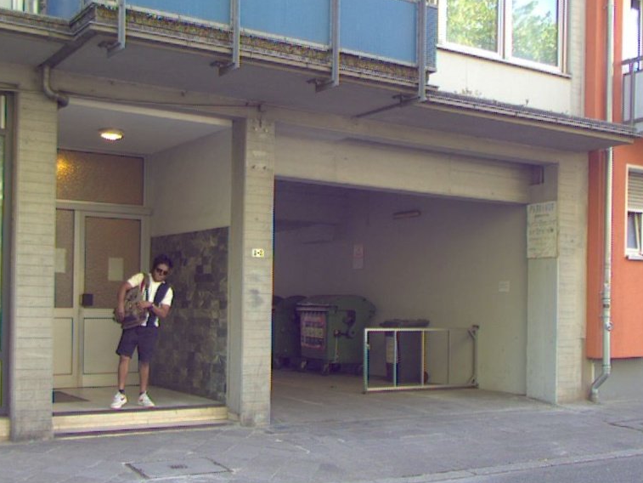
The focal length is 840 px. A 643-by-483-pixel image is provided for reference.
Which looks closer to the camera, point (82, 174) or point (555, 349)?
point (82, 174)

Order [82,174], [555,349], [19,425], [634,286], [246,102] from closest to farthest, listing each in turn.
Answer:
[19,425] < [246,102] < [82,174] < [555,349] < [634,286]

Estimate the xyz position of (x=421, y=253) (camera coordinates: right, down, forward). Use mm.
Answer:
(1724, 228, 14904)

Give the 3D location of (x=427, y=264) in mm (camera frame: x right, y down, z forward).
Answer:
(1807, 406, 14825)

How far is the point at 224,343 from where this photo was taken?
9524 millimetres

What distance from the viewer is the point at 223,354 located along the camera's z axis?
9506 mm

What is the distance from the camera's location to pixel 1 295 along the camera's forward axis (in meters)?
7.93

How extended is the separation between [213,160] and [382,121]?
2257 mm

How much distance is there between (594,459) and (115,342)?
201 inches

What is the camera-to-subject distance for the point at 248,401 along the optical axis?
936 cm

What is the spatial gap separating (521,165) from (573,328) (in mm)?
2465

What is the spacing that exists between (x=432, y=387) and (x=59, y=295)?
5.69 m

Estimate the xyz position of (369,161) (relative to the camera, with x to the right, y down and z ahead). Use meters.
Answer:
(0.60, -0.99, 11.23)

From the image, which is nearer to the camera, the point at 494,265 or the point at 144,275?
the point at 144,275

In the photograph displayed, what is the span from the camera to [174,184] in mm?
10757

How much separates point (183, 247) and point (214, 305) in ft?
3.44

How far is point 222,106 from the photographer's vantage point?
9.37 metres

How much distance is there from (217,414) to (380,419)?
197 centimetres

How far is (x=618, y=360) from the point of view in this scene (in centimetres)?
1338

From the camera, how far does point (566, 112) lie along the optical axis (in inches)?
445

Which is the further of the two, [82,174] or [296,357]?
[296,357]

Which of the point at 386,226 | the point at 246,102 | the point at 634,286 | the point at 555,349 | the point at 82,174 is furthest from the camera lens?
the point at 386,226

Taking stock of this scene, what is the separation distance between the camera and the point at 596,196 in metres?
12.8
